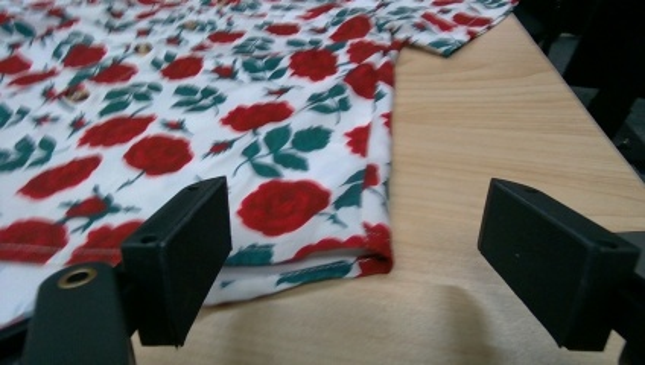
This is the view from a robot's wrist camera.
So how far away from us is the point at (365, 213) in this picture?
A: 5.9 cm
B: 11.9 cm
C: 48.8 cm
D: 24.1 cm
B

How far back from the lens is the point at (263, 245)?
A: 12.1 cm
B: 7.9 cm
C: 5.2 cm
A

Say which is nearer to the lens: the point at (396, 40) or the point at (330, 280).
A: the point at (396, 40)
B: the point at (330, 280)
B

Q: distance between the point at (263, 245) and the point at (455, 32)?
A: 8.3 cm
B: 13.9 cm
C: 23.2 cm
C

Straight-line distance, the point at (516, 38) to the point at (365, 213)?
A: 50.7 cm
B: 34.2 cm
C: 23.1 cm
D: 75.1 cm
C

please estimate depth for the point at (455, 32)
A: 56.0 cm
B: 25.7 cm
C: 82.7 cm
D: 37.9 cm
B

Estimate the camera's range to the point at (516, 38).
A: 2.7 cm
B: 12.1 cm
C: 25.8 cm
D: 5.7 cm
C

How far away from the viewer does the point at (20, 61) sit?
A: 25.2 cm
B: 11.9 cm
A

